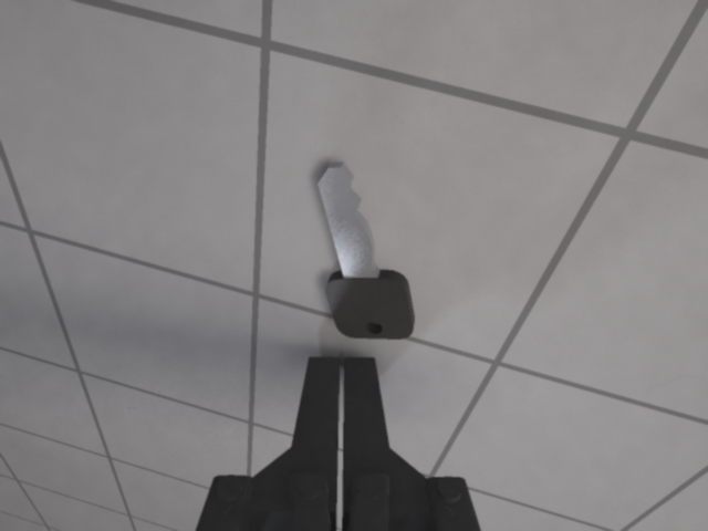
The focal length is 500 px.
| the key near 360,273 depth estimate | 0.106 m |
| the surface at 174,457 farther than the surface at 115,101 by | 0.095 m |
| the surface at 232,206 z distance from camera | 0.105 m |
| the surface at 21,277 distance to camera | 0.138 m |
| larger camera distance the surface at 129,56 or the surface at 246,376 | the surface at 246,376 |
| camera depth of the surface at 239,84 | 0.087 m |
| the key near 360,273 / the surface at 21,277 distance | 0.098 m |
| the surface at 246,376 → the surface at 174,457 length | 0.071 m |
